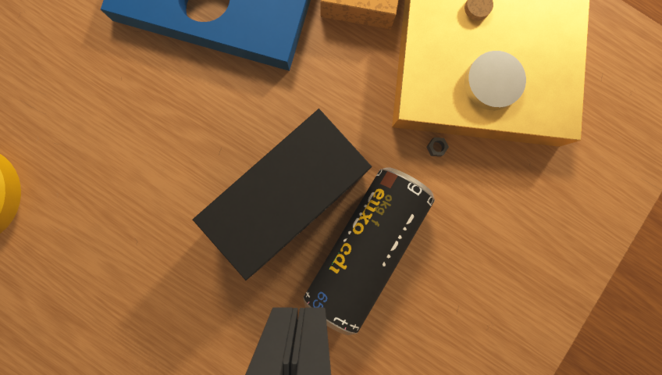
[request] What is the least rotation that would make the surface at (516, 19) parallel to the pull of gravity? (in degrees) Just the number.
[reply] 90
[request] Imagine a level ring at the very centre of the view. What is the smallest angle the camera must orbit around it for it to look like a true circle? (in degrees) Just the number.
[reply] 4
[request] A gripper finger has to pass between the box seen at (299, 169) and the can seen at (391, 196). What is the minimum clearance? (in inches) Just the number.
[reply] 0.3
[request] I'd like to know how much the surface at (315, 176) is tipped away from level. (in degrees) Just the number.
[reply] 0
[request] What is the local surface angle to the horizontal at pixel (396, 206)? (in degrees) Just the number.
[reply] 5
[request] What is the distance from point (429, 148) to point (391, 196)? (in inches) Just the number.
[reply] 3.0
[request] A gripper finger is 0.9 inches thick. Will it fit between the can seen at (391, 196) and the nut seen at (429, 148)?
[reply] Yep
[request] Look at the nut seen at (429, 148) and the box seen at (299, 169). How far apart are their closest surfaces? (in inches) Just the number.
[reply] 2.6
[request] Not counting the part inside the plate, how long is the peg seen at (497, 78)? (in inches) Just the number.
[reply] 0.4
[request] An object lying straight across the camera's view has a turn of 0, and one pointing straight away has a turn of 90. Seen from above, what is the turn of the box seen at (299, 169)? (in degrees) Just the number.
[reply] 42
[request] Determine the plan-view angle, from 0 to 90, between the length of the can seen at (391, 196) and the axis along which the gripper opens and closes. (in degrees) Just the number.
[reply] 59
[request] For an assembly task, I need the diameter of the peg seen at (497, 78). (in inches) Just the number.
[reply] 1.9
